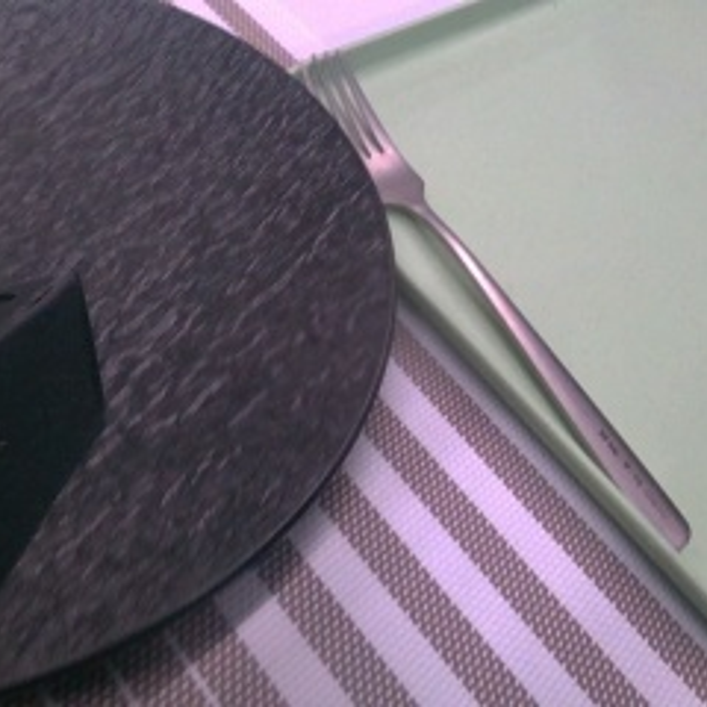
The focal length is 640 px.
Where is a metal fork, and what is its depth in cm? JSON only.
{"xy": [331, 81], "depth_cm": 23.7}
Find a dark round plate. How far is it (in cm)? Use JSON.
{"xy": [7, 139], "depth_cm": 18.6}
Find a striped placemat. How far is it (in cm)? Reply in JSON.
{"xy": [452, 587], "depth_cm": 16.3}
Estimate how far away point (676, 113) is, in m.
0.278
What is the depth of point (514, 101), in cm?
26.1
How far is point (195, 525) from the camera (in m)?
0.139
